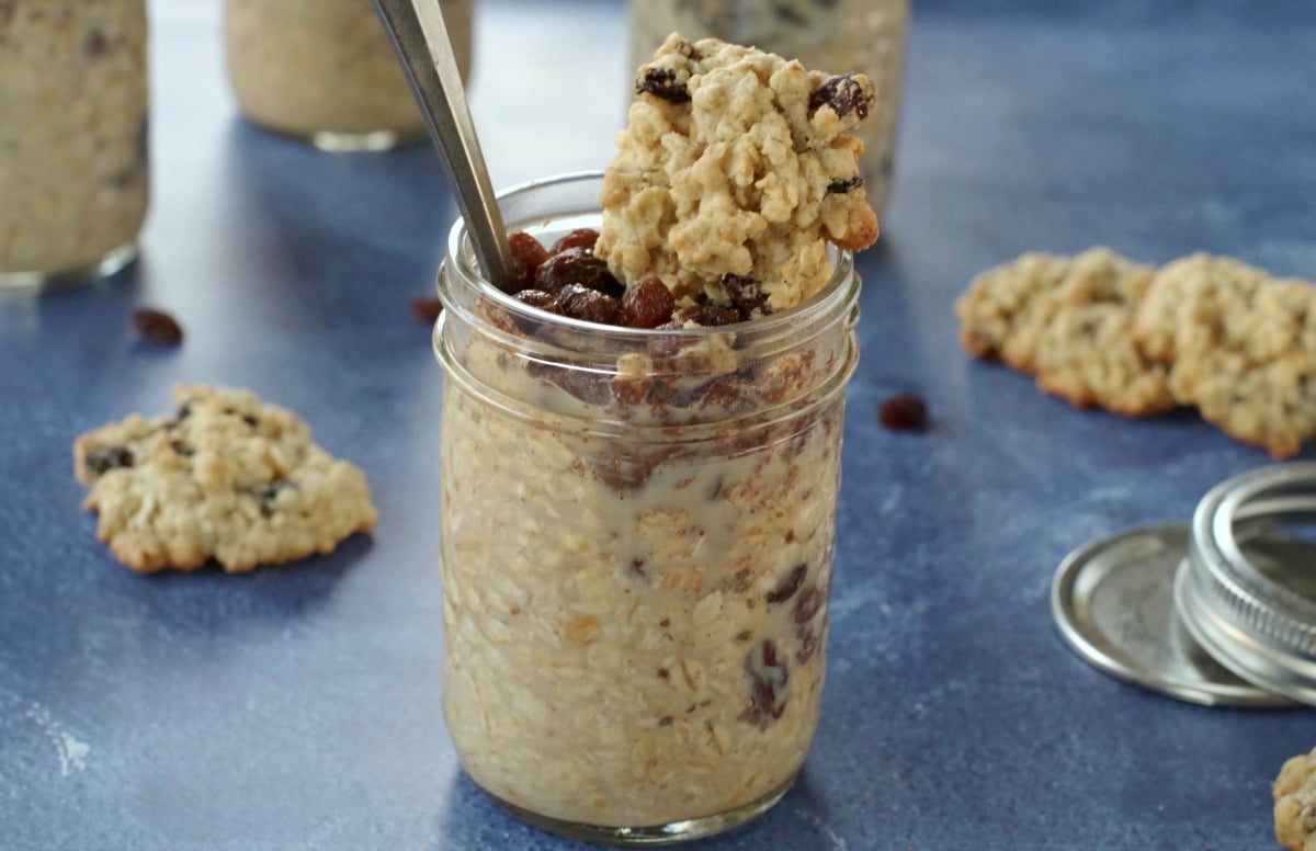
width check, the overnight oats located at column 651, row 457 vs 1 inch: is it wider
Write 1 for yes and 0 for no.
1
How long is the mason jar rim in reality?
2.7 inches or so.
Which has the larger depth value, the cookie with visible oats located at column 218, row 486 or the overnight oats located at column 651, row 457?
It's the cookie with visible oats.
